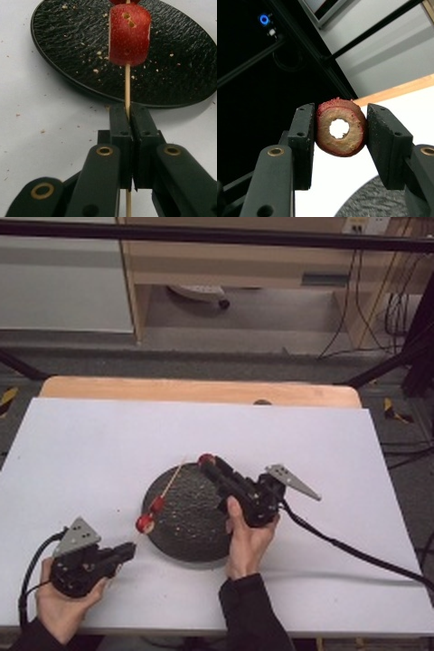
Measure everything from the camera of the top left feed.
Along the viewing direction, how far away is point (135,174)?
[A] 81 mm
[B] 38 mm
A
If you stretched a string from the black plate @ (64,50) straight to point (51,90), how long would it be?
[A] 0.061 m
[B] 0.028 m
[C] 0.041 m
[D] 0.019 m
C
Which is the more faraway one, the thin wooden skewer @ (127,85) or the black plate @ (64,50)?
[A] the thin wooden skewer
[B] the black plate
B
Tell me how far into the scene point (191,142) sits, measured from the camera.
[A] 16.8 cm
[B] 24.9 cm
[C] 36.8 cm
A
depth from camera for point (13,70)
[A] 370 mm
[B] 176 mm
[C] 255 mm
B
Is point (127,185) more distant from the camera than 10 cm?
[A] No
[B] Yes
A
